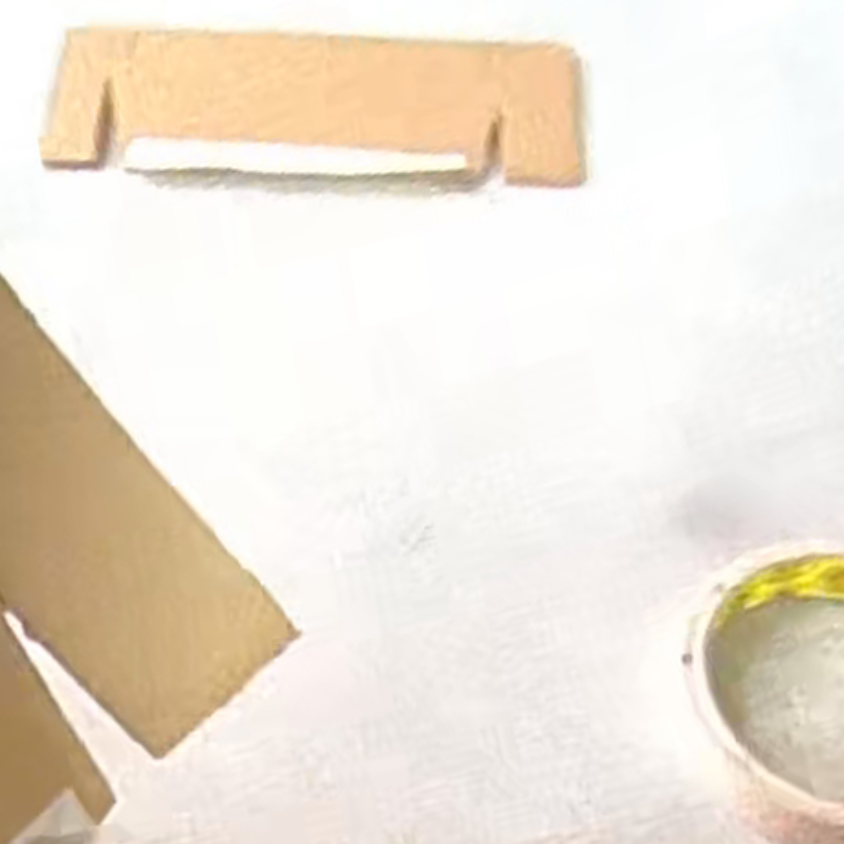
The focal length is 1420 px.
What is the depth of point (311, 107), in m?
0.52
